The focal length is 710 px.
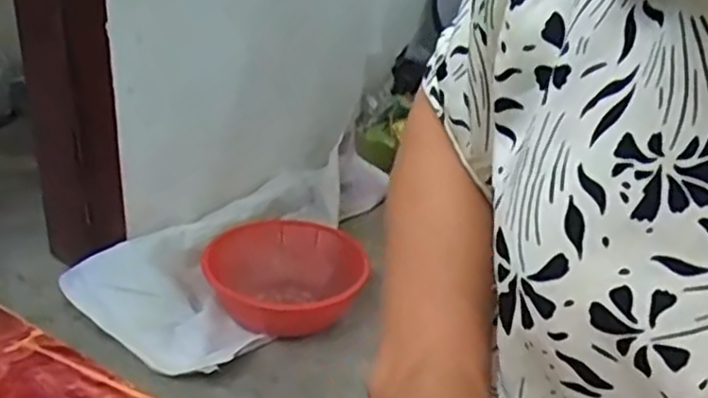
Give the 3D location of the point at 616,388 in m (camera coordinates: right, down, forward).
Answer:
(0.081, 0.059, 0.219)

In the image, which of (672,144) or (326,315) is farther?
(326,315)

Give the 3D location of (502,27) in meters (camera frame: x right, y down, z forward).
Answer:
(0.057, -0.066, 0.271)

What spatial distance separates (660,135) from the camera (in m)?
0.20

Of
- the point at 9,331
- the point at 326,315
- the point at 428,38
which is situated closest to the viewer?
the point at 9,331

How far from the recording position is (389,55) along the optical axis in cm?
260.6

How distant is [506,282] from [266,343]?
1.30 m

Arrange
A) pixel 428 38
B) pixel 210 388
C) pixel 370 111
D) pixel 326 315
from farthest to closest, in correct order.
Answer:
pixel 428 38 → pixel 370 111 → pixel 326 315 → pixel 210 388

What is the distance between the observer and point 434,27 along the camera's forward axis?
2855 mm

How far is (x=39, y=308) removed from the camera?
64.51 inches

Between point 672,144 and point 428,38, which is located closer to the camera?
point 672,144

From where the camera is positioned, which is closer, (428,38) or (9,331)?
(9,331)

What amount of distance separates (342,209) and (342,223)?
0.255 ft

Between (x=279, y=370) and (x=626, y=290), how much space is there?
129.3 centimetres

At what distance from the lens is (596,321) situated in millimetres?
217

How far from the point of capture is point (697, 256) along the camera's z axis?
7.76 inches

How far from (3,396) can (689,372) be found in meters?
0.31

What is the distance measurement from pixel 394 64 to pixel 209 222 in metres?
1.11

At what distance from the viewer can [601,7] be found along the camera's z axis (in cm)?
22.6

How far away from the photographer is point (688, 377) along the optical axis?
19.4 cm

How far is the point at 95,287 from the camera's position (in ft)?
5.23

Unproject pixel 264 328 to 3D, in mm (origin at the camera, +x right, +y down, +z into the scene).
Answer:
(-193, 279, 1529)

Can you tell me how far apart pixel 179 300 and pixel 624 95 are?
1.48 metres
